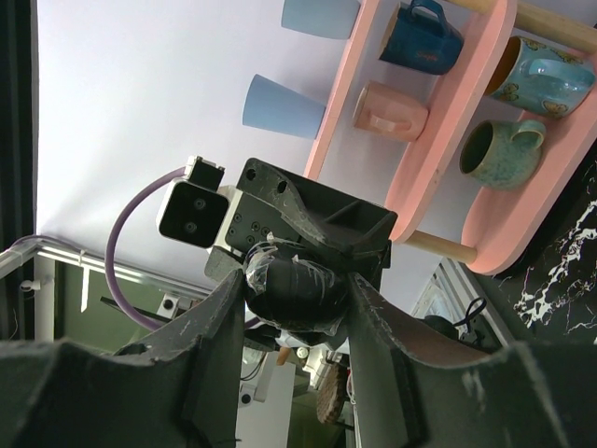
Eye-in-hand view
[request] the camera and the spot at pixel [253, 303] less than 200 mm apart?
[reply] Yes
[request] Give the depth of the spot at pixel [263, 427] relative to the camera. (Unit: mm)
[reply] 2406 mm
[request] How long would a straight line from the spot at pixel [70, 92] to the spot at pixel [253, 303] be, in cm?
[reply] 77.5 cm
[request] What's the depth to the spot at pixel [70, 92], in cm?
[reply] 70.1 cm
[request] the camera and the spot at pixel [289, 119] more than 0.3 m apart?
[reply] Yes
